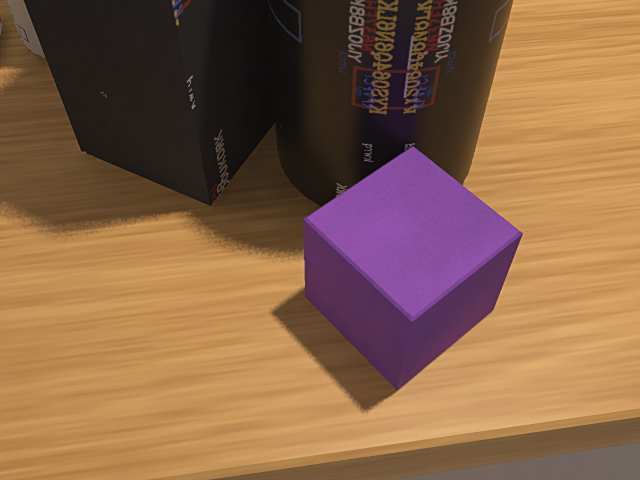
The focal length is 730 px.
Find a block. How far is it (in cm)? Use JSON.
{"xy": [406, 263], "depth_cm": 20.3}
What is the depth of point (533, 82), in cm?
31.3
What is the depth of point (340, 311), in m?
0.230
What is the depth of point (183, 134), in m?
0.245
